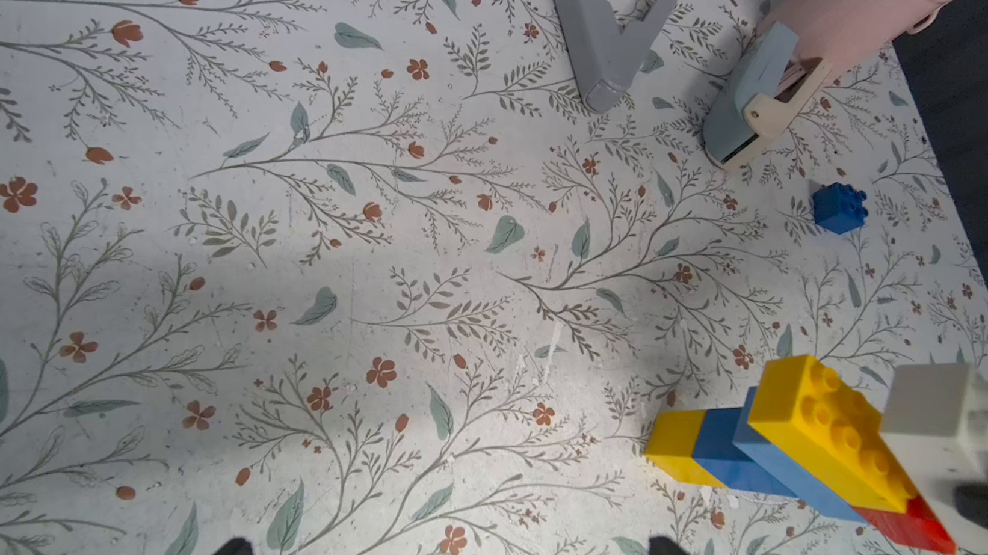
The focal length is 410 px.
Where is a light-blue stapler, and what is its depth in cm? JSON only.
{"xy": [769, 89], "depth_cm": 33.6}
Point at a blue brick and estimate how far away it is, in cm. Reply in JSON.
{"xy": [718, 454], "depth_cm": 22.3}
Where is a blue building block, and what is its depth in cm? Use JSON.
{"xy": [838, 201], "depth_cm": 36.0}
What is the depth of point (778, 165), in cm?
37.7
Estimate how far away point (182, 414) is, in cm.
20.1
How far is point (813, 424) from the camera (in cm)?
16.4
